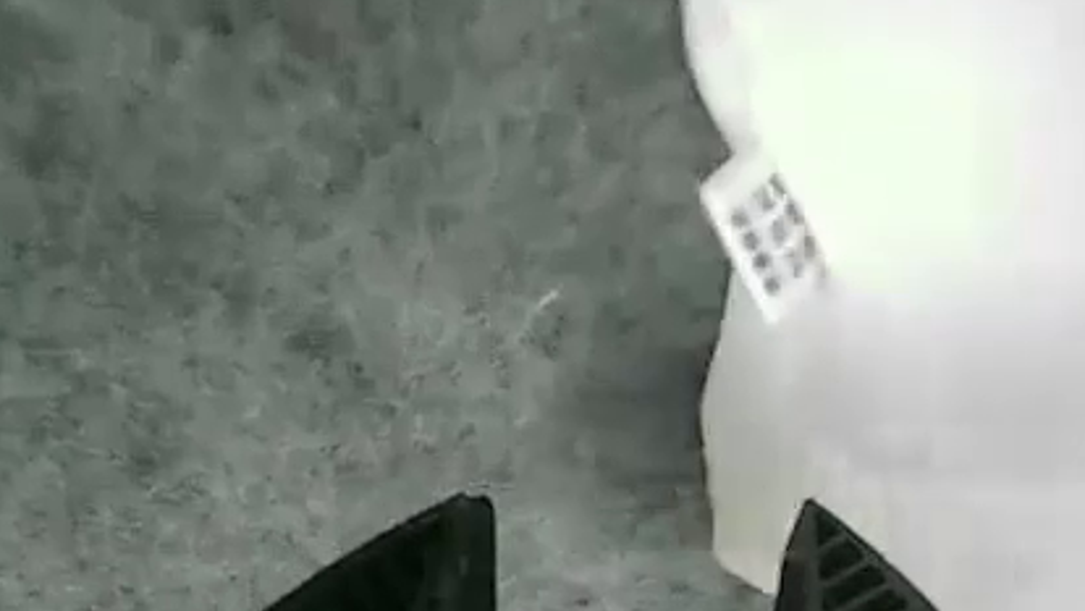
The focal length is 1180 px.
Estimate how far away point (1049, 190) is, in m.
0.125
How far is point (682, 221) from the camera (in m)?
0.128
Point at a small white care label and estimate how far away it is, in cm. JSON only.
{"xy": [758, 224], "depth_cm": 12.8}
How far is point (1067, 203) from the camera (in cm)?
12.6
